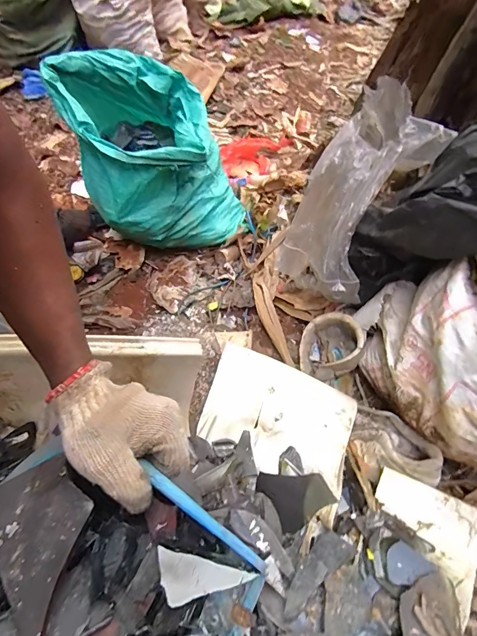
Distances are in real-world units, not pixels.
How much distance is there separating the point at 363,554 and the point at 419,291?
40.7cm

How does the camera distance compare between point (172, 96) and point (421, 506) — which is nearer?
point (421, 506)

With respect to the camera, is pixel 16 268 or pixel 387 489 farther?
pixel 387 489

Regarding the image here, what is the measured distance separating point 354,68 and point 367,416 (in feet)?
5.698

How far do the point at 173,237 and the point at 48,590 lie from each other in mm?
753

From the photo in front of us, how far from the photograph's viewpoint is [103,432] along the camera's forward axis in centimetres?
27.5

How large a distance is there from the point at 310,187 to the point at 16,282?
1.898 feet

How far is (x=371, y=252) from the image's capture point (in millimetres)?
610

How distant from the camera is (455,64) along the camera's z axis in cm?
59.0

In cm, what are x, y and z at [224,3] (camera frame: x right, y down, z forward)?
(-7.0, -161.0, 181.6)

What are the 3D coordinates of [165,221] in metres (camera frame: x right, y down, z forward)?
(-0.176, -0.232, 0.853)

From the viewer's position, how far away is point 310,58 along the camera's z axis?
1705mm

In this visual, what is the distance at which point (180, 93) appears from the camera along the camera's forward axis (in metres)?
0.840

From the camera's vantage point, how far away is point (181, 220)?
0.884m

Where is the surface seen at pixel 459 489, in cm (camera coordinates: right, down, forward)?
(37.1, 28.8, 59.6)

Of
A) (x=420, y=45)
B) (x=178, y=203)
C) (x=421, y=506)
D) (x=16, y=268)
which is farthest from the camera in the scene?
(x=178, y=203)

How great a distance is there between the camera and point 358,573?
1.682ft

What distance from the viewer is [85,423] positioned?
0.280m

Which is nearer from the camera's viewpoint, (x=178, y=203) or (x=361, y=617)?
(x=361, y=617)

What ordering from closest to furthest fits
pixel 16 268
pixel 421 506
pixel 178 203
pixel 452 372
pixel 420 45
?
1. pixel 16 268
2. pixel 452 372
3. pixel 421 506
4. pixel 420 45
5. pixel 178 203

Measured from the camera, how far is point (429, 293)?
528mm

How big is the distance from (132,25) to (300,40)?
0.813 meters

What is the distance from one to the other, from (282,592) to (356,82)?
1.832 metres
